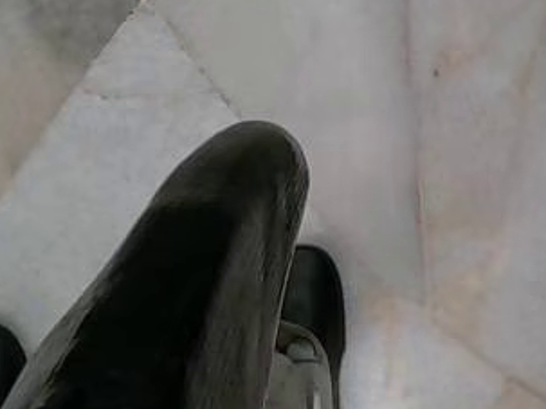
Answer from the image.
Where along the depth axis is the surface at column 74, row 62, counting from the camera? Give it in meters.
0.669
In three-dimensional space, how far apart are the surface at column 58, row 343 and the surface at column 74, row 62? Give it in meters.
0.640
What's the distance from my viewpoint to the surface at column 294, row 62? Give it in meters.
0.641
Which is nearest the camera out of the surface at column 58, row 343 and the surface at column 420, row 8?
surface at column 58, row 343
